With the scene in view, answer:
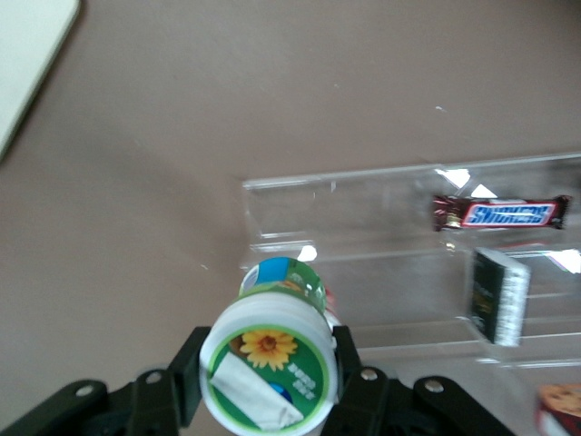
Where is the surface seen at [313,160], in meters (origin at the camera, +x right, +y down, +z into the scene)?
(0.023, -0.070, 0.425)

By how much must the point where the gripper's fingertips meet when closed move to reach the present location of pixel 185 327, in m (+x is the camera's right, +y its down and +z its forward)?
(-0.137, 0.093, 0.314)

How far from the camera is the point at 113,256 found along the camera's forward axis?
1.495 ft

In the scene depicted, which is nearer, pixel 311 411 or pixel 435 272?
pixel 311 411

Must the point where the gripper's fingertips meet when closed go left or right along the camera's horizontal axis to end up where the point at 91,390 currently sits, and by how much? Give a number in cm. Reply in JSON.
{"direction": "left", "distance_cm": 4.9}

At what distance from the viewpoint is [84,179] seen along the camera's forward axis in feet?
1.44

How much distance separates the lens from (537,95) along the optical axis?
40.3 cm

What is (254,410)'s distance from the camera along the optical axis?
131mm

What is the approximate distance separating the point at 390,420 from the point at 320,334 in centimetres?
4.1

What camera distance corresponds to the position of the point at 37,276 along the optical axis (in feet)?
1.52

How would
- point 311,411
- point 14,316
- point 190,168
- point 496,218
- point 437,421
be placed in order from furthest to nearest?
point 14,316 > point 190,168 > point 496,218 > point 311,411 > point 437,421

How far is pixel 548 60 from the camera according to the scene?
1.299 ft

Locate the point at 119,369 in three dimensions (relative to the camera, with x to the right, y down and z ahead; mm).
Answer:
(-245, 210, 484)

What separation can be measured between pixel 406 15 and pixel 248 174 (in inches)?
10.13

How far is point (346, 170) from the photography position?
0.42 metres

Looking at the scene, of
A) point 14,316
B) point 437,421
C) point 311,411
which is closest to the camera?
point 437,421

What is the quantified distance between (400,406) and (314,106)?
36.7cm

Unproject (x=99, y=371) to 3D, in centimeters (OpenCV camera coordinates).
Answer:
(-27.4, 21.5, 48.6)

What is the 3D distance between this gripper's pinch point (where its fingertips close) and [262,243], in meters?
0.29

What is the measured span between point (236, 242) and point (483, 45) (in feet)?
1.22

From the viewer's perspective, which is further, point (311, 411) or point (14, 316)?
point (14, 316)

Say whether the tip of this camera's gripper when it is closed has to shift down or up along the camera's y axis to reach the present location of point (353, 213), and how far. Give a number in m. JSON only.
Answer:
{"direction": "up", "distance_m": 0.059}

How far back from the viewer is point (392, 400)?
0.10 metres

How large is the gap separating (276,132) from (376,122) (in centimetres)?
11.9

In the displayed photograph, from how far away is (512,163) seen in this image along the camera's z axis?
1.363ft

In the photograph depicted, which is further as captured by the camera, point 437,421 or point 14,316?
point 14,316

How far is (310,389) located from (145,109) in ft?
1.30
